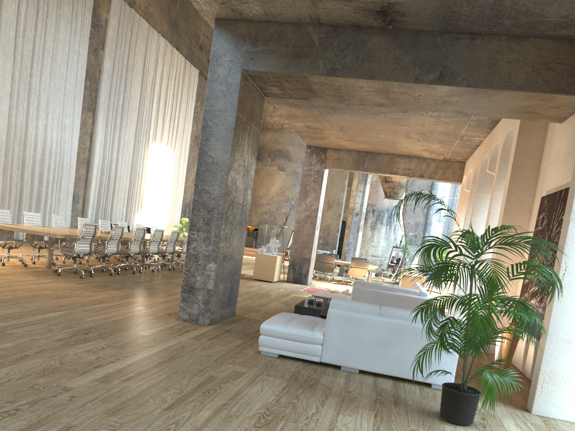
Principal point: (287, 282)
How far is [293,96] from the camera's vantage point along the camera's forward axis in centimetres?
699

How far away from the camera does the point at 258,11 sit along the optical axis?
5.79 metres

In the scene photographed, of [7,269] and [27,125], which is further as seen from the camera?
[27,125]

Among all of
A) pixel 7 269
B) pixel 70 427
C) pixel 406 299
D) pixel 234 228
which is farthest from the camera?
pixel 7 269

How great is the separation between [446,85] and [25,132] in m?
12.6

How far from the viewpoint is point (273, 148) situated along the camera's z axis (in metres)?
27.5

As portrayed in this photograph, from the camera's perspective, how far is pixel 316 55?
5.93 meters

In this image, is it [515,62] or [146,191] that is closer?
[515,62]

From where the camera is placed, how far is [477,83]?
18.3 feet

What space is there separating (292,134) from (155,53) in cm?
919

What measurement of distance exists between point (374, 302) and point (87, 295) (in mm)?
4546

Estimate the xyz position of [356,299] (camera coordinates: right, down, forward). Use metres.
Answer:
(1.17, 0.30, 8.33)

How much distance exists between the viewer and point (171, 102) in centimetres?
2198

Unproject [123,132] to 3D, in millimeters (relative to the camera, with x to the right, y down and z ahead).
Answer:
(-6219, -5704, 18750)

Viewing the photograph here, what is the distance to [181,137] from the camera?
2354 cm

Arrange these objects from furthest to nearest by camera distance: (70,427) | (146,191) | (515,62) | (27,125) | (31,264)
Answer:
(146,191) > (27,125) > (31,264) > (515,62) > (70,427)

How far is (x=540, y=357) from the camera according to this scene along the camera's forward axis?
4.58 meters

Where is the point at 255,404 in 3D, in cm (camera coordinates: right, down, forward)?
(-24, 94, 376)

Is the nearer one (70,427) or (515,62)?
(70,427)

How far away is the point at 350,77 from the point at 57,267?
643 centimetres

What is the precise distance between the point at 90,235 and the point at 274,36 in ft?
17.1

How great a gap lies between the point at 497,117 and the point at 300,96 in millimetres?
2661

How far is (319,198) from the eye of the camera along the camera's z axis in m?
13.7
